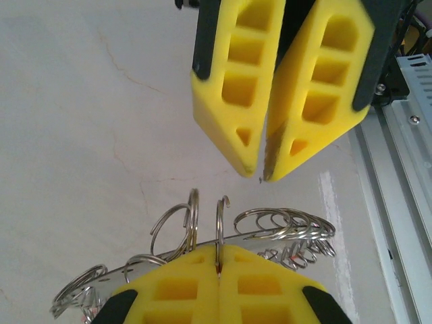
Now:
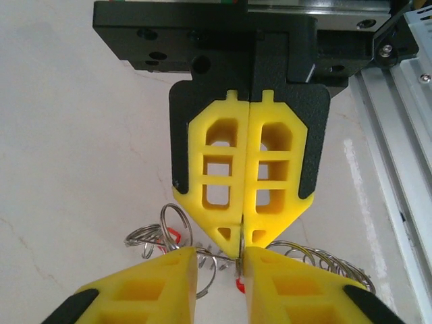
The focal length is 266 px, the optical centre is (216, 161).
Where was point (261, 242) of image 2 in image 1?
moved
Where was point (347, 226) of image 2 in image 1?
[334, 259]
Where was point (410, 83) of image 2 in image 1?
[400, 122]
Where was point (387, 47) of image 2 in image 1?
[380, 86]
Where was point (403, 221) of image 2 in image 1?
[391, 258]
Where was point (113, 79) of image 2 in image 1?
[105, 82]
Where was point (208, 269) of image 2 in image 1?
hidden
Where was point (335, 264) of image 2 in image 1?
hidden
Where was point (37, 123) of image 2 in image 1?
[14, 116]
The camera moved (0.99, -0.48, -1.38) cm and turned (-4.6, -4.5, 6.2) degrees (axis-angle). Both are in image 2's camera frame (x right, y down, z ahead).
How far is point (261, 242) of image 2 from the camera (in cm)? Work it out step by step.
Match in image 1: it moved, so can't triangulate
Estimated depth ~ 10.3 cm
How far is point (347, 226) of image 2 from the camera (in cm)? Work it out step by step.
Match in image 1: (334, 259)
Lens distortion: small
Without the rotation = (334, 259) rotated by (4.6, 4.5, -6.2) degrees = (366, 224)
Parallax in x = 366 - 347 = 19 px
Pixels from centre = 366 - 216 = 150 px
Depth = (focal length * move right - pixels from centre * move ahead) / parallax = (266 * 0.99 - 150 * (-1.38)) / 19 = (263.34 - (-207)) / 19 = 470.34 / 19 = 24.8 cm
